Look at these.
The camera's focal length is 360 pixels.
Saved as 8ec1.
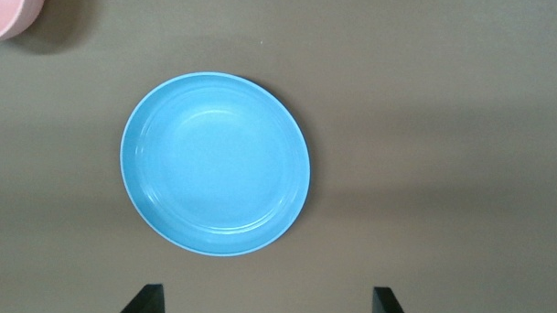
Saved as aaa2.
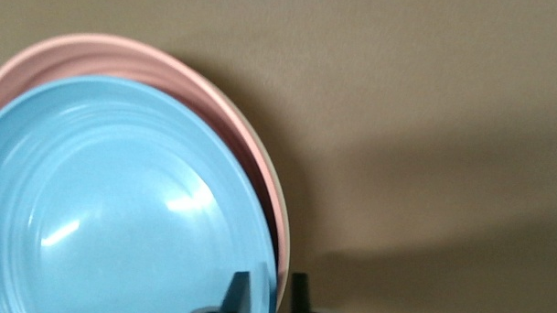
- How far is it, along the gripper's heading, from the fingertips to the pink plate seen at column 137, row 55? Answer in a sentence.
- The forward distance from the fingertips along the gripper's pointing direction to the pink plate seen at column 137, row 55 is 2.6 cm.
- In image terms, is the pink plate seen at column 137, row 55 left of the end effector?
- Yes
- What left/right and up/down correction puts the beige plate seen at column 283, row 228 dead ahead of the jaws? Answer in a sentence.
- The horizontal and vertical correction to target the beige plate seen at column 283, row 228 is 0.6 cm right and 2.8 cm up.
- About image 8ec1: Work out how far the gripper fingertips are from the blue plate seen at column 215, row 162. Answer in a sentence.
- The blue plate seen at column 215, row 162 is located 24.1 cm from the end effector's fingertips.
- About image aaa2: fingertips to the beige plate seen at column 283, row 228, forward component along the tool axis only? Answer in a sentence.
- In the gripper's forward direction, the gap from the tips to the beige plate seen at column 283, row 228 measures 1.0 cm.
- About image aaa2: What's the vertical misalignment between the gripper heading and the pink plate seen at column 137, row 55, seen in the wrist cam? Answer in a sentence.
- According to the wrist camera, the pink plate seen at column 137, row 55 sits relative to the claw's center line at 11.3 cm up.
